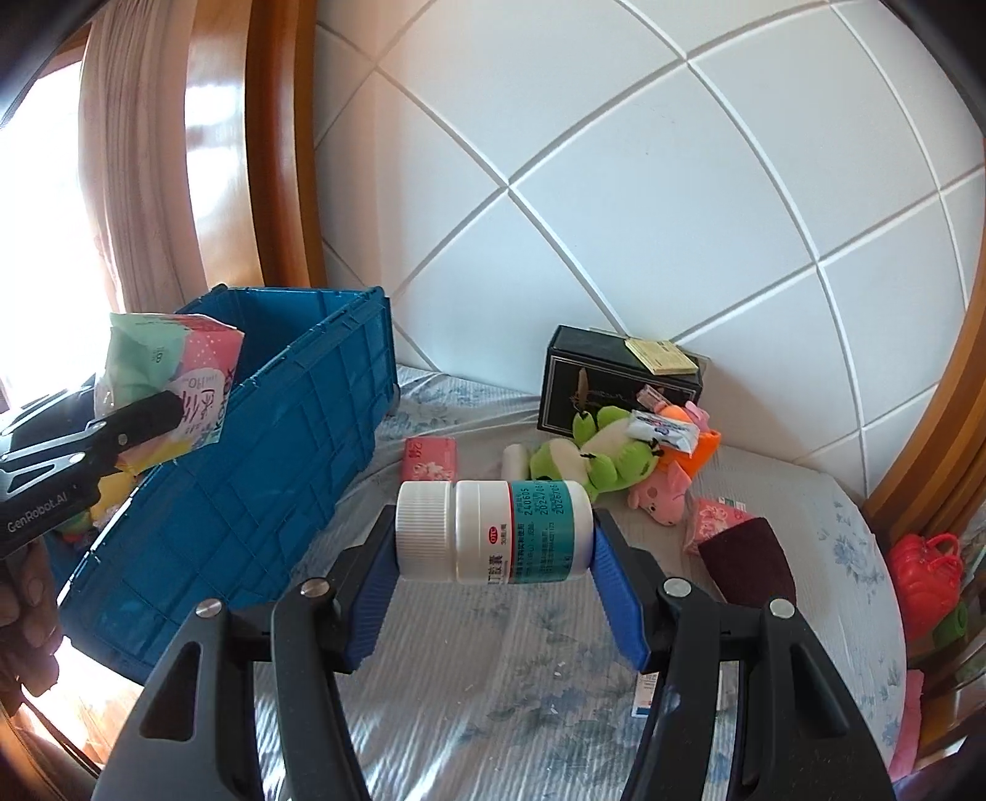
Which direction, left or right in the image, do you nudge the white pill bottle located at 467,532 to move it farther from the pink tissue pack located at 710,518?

left

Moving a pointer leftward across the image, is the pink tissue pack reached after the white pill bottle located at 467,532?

no

